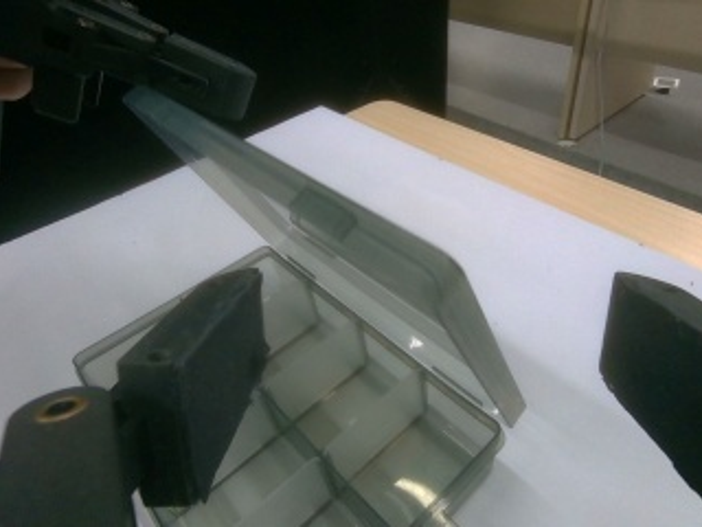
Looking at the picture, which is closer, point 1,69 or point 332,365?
point 1,69

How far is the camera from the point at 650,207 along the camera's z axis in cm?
39.9

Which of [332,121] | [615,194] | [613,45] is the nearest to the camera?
[615,194]

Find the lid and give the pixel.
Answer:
[310,220]

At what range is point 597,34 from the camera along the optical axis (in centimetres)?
150.3

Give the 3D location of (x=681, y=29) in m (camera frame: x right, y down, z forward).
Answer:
(0.966, -0.686, 1.311)

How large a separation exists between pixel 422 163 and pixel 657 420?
1.315ft

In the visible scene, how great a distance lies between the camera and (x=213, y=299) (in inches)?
3.33

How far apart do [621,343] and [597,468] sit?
175 millimetres

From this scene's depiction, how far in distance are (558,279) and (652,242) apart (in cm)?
11.2

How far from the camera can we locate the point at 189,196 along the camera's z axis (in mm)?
466

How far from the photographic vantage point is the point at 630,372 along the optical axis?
0.086m

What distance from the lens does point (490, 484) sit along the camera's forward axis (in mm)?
228

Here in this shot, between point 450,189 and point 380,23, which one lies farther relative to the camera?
point 380,23

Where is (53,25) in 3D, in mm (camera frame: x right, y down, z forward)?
(-110, -89, 186)

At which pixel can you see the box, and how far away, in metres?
(363, 429), 0.222 metres

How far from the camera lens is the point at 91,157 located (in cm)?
75.1

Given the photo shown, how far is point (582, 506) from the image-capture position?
0.214 meters

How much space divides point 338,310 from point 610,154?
1.773 meters
